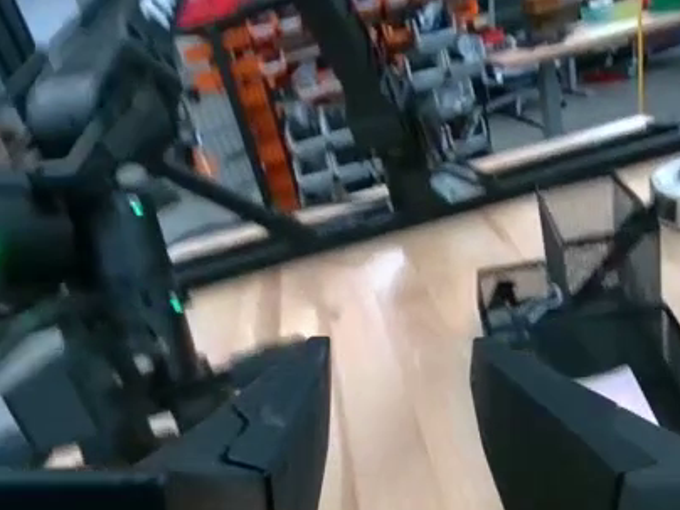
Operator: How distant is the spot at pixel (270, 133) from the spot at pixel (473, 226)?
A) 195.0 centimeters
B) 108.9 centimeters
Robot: A
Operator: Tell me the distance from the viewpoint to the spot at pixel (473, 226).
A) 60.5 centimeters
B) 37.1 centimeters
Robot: A
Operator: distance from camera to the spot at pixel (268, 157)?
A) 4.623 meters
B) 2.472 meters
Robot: B
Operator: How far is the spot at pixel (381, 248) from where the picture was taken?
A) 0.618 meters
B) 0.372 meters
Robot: A
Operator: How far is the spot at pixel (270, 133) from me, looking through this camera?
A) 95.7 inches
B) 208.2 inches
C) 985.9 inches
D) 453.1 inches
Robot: A
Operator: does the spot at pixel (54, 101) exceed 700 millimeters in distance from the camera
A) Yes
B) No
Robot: B
